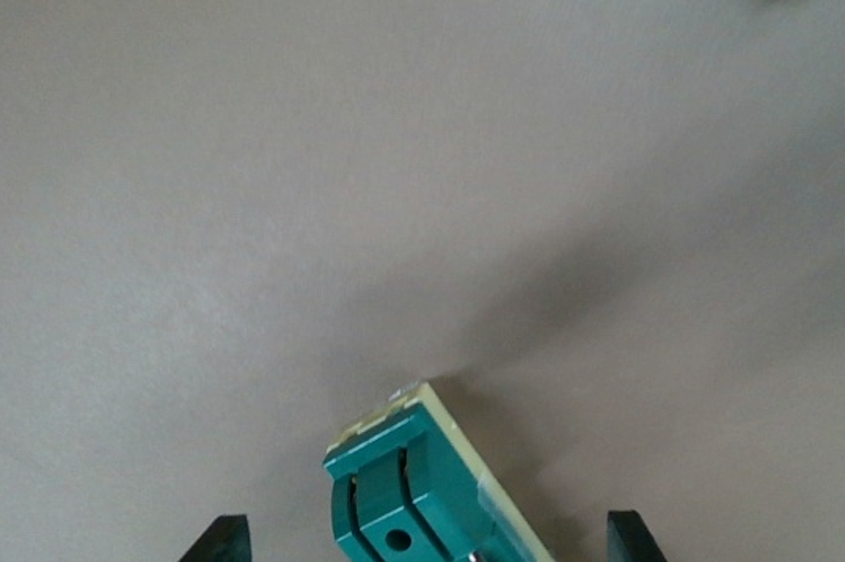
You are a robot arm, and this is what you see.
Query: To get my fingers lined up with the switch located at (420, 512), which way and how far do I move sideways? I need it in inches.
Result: left 0.2
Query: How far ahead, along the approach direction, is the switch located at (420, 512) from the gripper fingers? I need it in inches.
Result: 1.4
